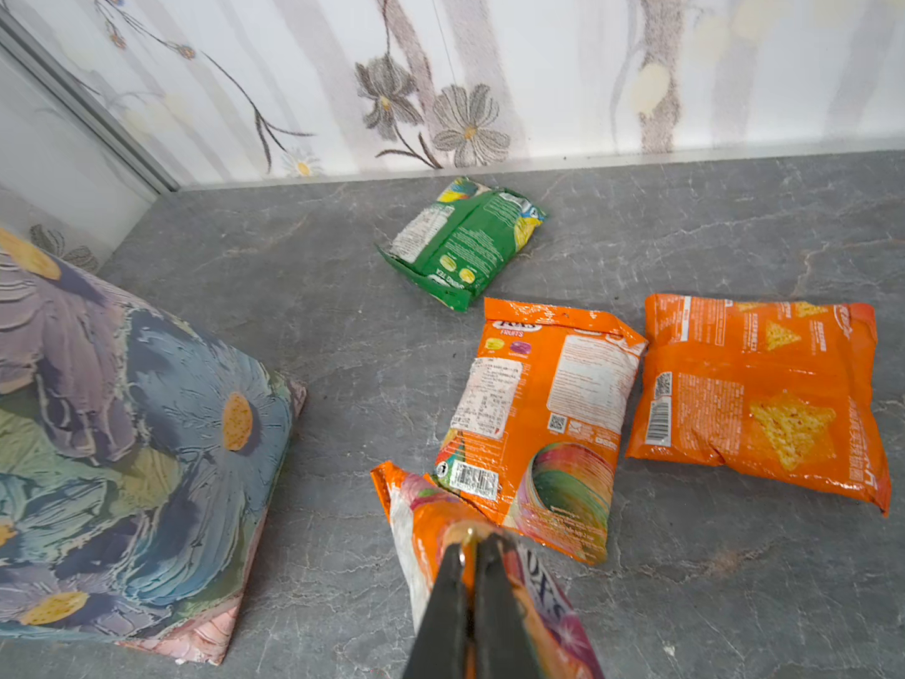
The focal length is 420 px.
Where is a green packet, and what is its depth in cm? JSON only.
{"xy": [456, 245], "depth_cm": 40.8}
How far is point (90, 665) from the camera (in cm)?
33.7
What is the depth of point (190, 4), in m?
0.49
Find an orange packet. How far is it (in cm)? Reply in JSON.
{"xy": [756, 378], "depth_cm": 27.6}
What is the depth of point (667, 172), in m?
0.43
